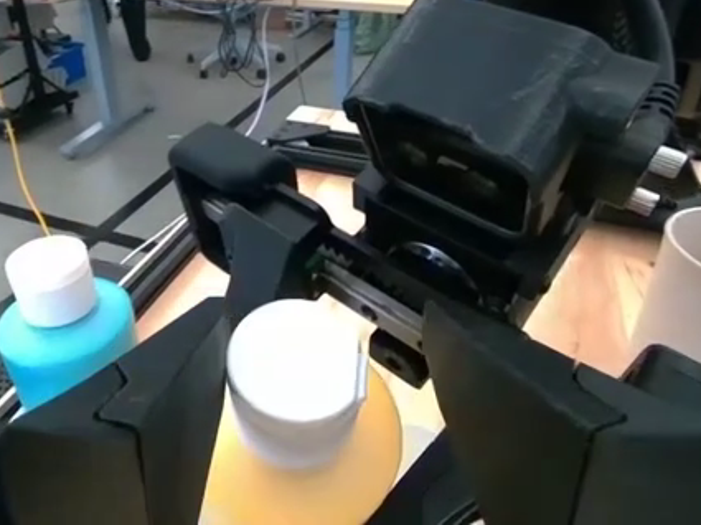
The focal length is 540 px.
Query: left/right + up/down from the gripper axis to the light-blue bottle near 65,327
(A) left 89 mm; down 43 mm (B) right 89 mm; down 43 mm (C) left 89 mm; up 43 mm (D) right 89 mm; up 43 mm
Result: (A)
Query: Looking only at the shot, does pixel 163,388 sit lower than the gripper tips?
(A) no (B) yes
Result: (B)
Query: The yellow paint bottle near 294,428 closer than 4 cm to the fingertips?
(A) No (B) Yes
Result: (B)
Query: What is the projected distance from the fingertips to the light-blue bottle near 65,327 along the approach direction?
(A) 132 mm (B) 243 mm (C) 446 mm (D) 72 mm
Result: (D)
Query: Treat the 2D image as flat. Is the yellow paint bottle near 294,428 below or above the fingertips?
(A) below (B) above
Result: (A)
